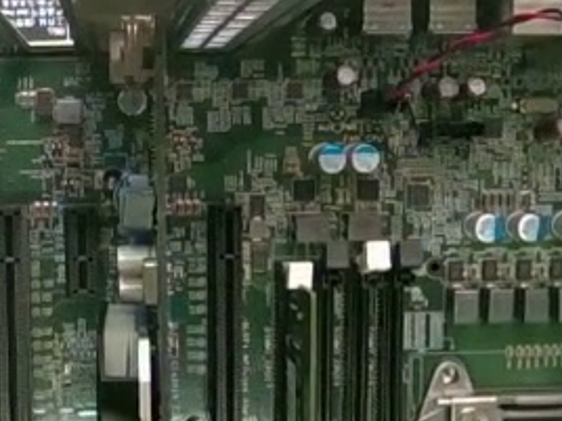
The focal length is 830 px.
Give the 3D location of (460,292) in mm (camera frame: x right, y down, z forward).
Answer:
(51, 24, 252)

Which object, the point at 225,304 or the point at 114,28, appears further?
the point at 225,304

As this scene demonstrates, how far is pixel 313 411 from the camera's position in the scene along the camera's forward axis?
0.248 m

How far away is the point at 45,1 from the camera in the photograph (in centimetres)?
15.4

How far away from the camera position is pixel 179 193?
237mm

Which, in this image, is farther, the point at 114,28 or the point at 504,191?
the point at 504,191

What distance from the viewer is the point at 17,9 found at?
0.523ft

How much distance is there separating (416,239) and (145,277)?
9.0cm

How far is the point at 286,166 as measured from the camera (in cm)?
24.3

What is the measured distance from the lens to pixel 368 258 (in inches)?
9.11

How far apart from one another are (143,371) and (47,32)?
0.093 m

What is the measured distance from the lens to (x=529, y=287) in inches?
10.19

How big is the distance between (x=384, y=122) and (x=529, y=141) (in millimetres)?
43

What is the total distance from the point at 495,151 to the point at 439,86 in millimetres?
30

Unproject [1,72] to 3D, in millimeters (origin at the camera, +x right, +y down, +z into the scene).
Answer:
(-79, -39, 225)

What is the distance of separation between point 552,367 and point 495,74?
0.292 ft

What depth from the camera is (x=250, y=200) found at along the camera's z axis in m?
0.242

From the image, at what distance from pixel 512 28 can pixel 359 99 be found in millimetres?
44

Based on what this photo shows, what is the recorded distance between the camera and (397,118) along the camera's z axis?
9.77 inches

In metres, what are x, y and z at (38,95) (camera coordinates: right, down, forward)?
(-0.068, -0.033, 0.226)
